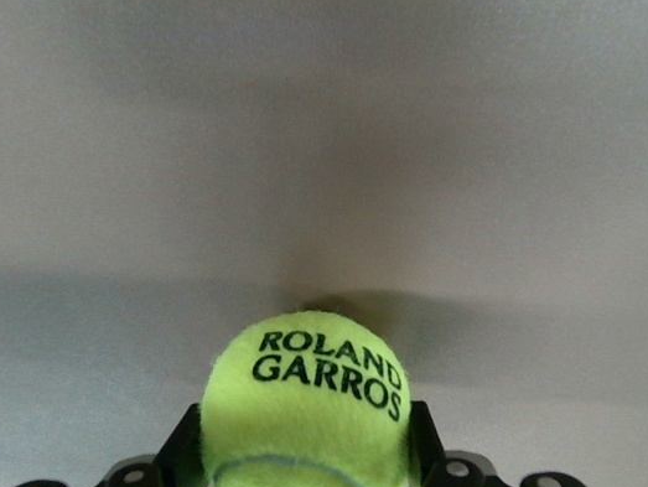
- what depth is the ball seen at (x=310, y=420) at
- Estimated at 116 millimetres.
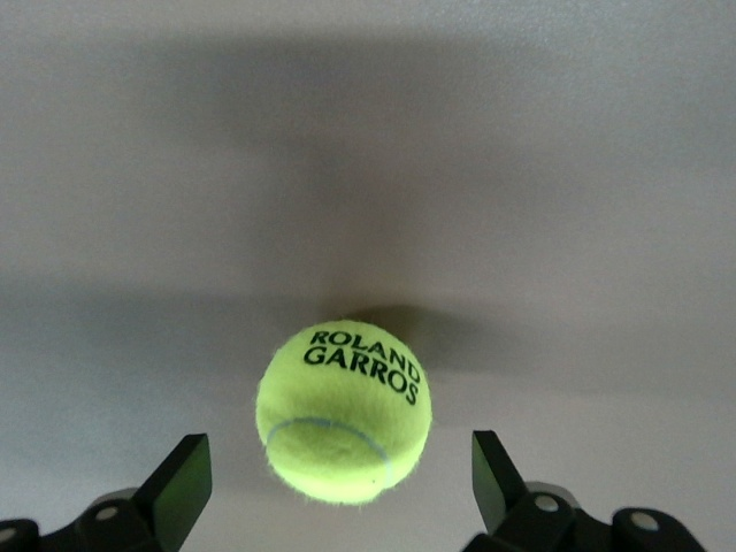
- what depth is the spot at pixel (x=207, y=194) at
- Estimated at 172 millimetres.
